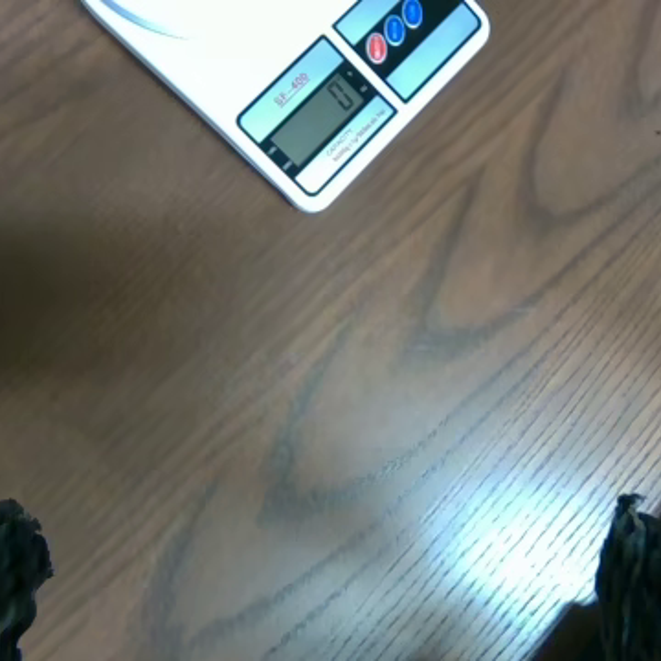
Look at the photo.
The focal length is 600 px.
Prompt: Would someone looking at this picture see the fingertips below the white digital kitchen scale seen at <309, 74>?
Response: yes

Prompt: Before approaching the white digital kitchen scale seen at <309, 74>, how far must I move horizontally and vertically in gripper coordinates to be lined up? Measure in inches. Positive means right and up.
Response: -0.4, 2.2

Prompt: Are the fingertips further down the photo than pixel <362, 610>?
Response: no

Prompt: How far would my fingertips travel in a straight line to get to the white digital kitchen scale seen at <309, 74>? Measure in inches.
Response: 10.5

